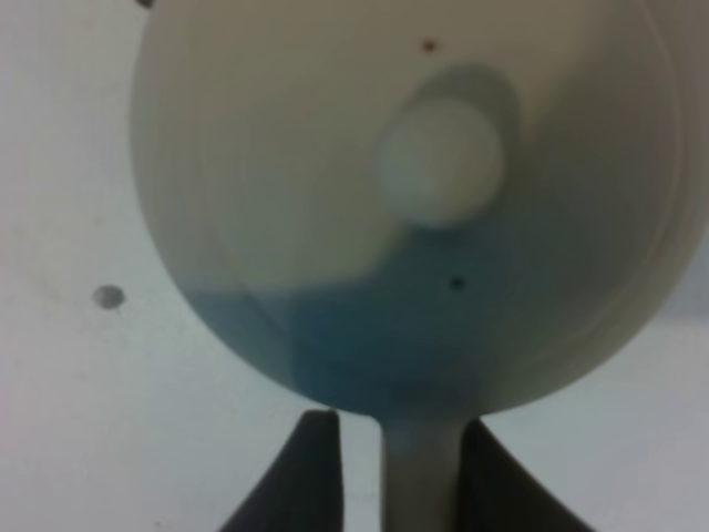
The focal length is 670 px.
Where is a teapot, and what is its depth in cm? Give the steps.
Position in the image: (332, 166)
Edges: (165, 265), (686, 265)
Size in pixels = 686 - 165 = 521 px
Real size ~ 12.0 cm
Depth = focal length * real size / size in pixels = 670 * 12.0 / 521 = 15.4 cm
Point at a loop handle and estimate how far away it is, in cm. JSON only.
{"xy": [421, 488], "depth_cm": 10.6}
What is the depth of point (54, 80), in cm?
14.9
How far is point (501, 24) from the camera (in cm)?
13.6
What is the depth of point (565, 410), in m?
0.17
